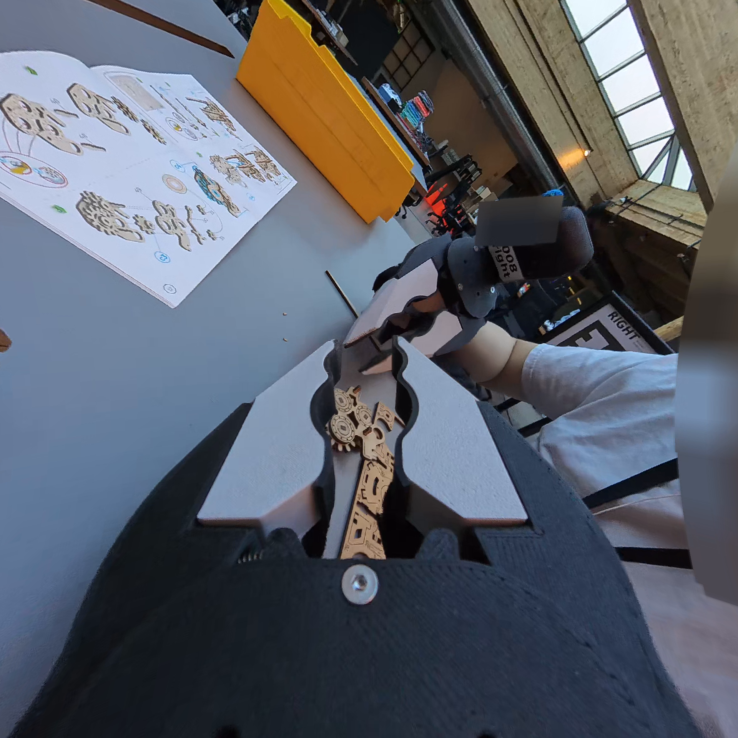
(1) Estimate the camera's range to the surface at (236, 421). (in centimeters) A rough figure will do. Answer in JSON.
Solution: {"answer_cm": 9}
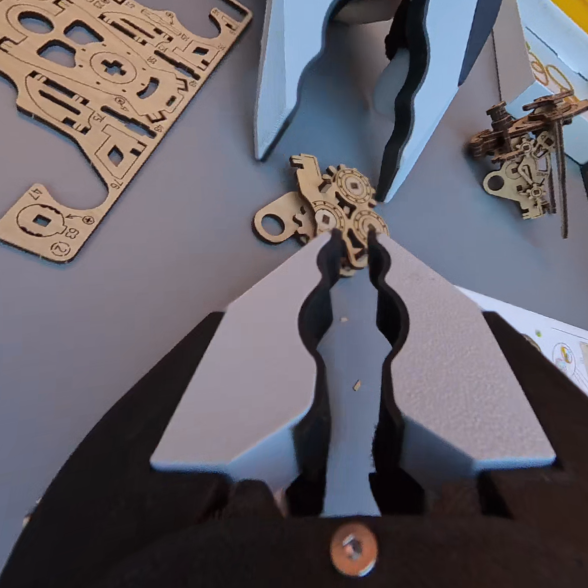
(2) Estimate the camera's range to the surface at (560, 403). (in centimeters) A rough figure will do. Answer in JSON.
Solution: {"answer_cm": 7}
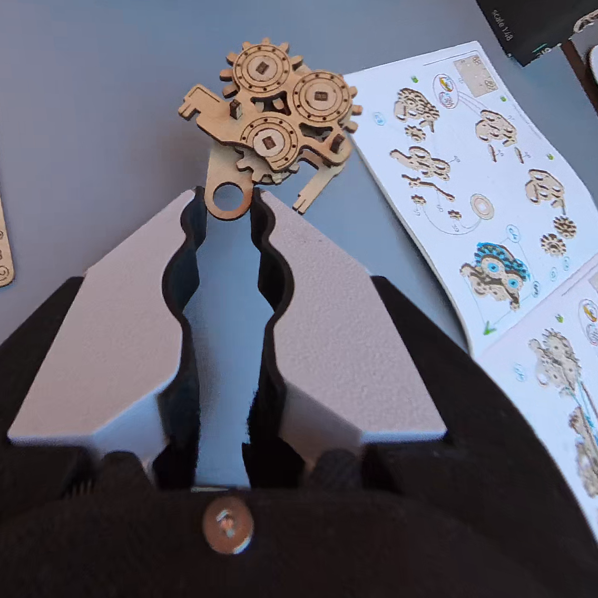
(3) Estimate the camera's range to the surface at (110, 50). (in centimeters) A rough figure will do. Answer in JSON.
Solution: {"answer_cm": 15}
